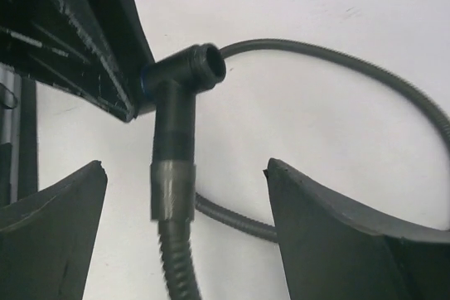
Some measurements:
Centering the tool tip on the hose at <252, 227> calls for a sideways translation of 55 mm right.
From the viewpoint of this photo, the hose at <252, 227> is 276 mm away.
